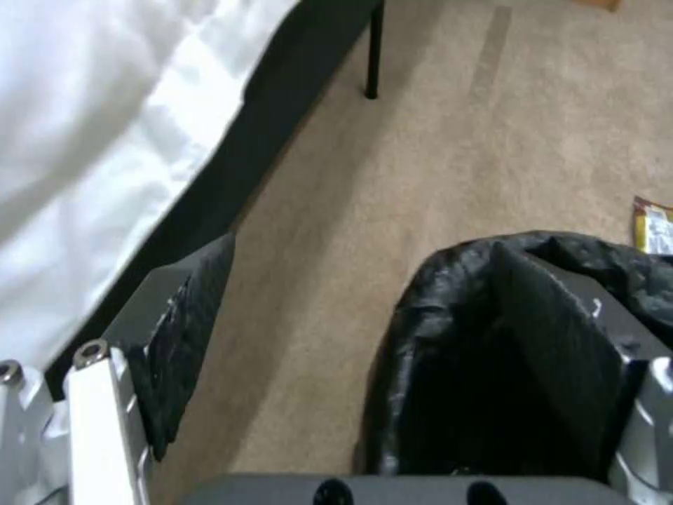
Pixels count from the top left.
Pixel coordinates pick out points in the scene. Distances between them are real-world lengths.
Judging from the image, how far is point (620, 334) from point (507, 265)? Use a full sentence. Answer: The segment joining point (620, 334) and point (507, 265) has a length of 0.045 m.
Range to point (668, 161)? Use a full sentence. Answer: The scene depth at point (668, 161) is 0.738 m.
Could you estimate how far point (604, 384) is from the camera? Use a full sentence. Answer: The camera's distance to point (604, 384) comes out to 0.081 m.
